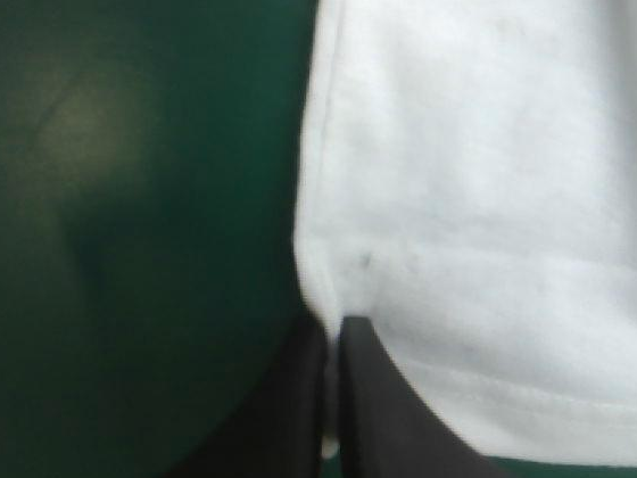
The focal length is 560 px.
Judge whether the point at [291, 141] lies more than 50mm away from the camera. Yep.
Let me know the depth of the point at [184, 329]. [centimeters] 11.8
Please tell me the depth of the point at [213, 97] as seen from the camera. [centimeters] 10.7
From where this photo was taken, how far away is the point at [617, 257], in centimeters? 12.3
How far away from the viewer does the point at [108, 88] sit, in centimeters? 10.4
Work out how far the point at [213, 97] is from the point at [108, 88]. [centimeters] 1.9
